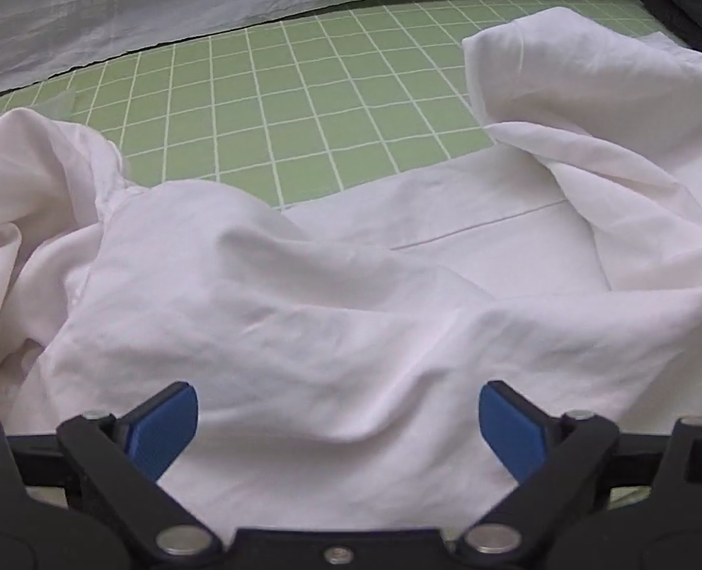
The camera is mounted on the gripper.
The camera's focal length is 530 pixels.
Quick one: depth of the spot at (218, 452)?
I'd estimate 17.4 centimeters.
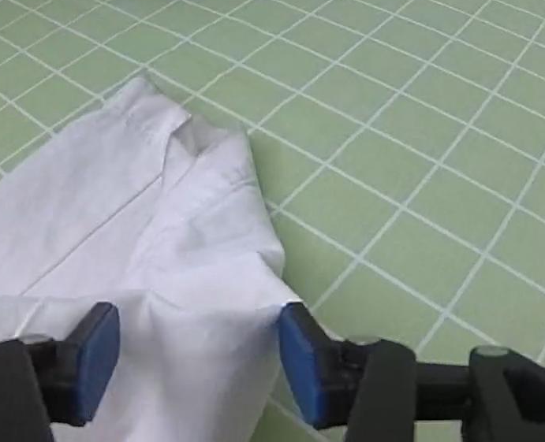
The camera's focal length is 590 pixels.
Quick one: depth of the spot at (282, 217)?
I'd estimate 28.7 centimeters.
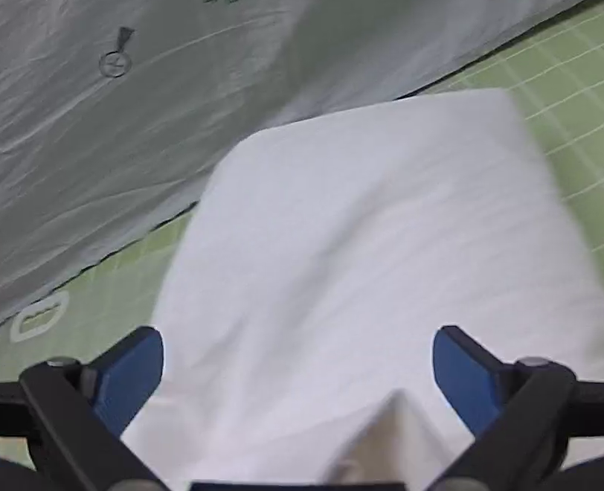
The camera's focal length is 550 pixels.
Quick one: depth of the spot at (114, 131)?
I'd estimate 51.4 centimeters.
